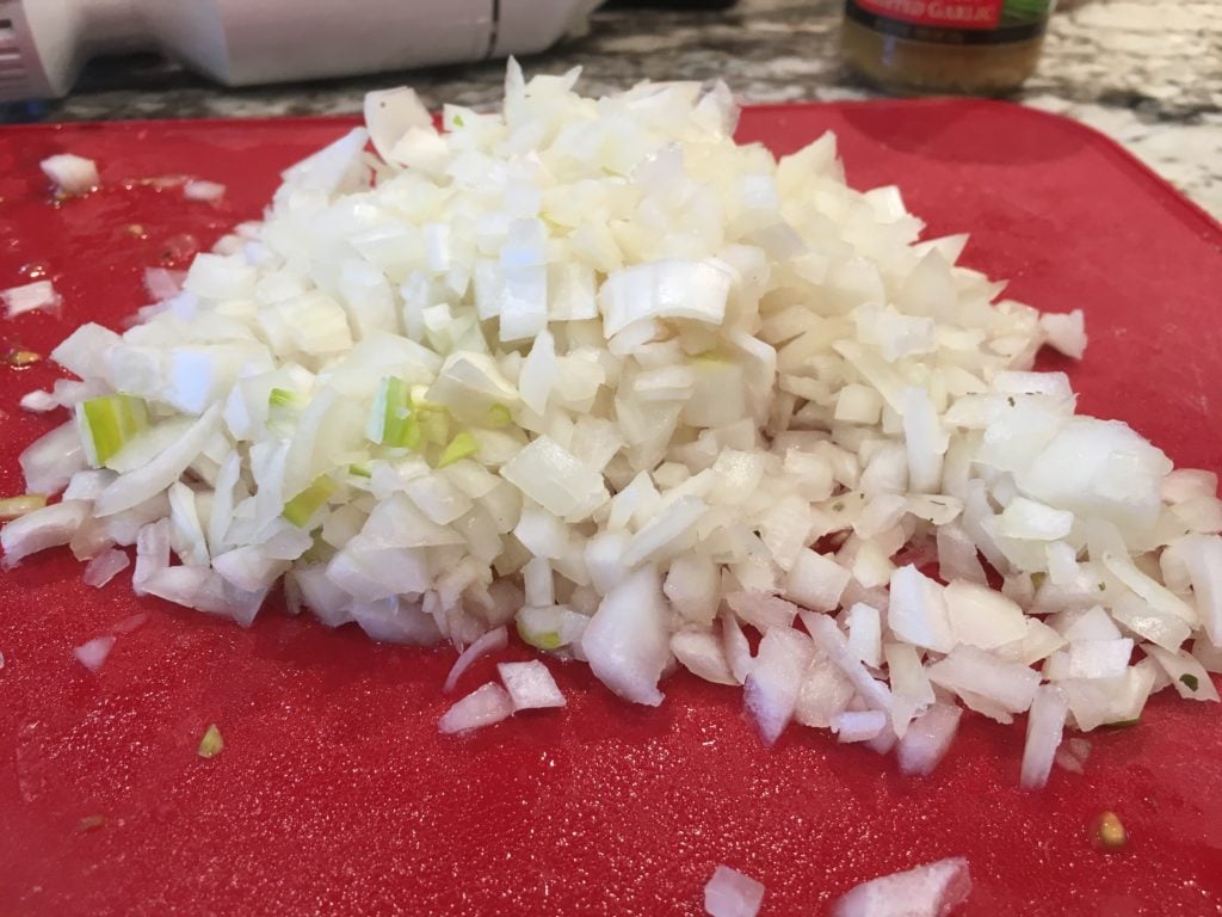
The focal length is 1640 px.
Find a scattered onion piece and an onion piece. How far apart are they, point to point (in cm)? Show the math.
Scattered onion piece: at (476, 709), depth ≈ 24.5 cm
Onion piece: at (1042, 736), depth ≈ 24.0 cm
Gap across the image ≈ 8.3 cm
Depth gap = 24.5 - 24.0 = 0.5 cm
Distance = sqrt(gap across the image^2 + depth gap^2) = sqrt(8.3^2 + 0.5^2) = 8.3 cm
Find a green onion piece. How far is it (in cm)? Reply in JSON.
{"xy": [394, 416], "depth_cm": 25.1}
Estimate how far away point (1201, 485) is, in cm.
27.3
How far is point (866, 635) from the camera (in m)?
0.25
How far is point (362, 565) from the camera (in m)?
0.25
